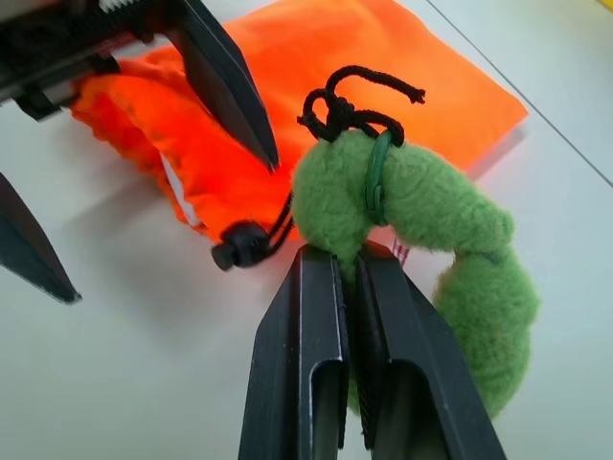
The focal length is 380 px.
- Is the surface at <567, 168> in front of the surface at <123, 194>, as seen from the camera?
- no
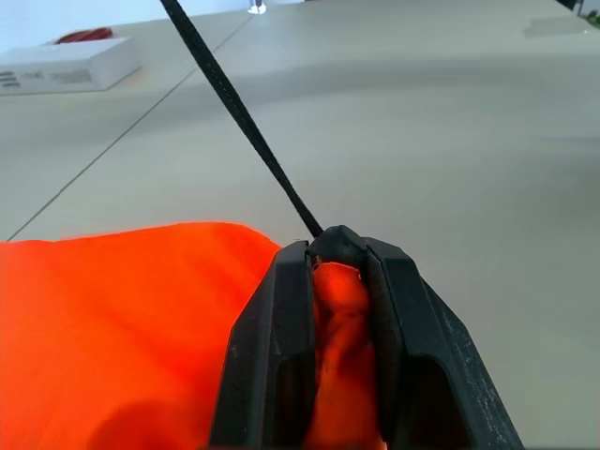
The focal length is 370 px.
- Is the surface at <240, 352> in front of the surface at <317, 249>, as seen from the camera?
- yes
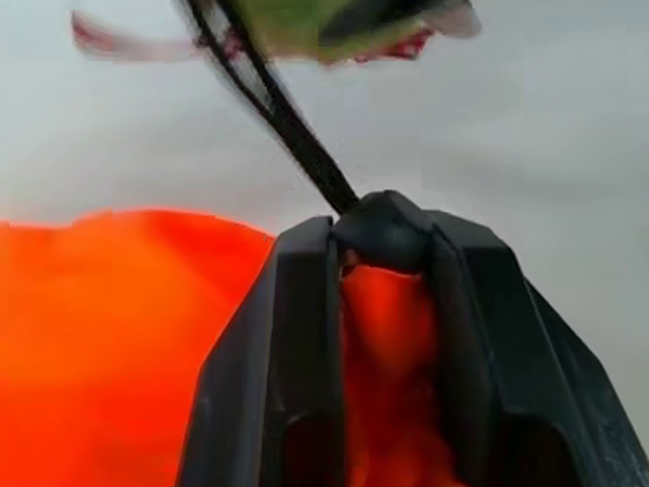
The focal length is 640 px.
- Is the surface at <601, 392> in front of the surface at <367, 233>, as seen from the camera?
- yes
